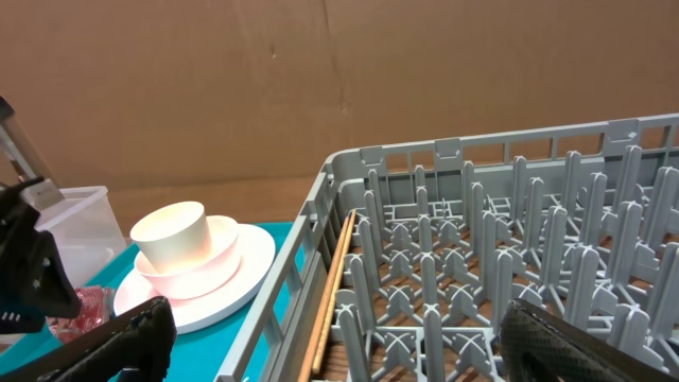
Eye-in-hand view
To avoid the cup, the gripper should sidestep right.
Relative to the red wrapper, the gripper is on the right.
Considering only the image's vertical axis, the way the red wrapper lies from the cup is down.
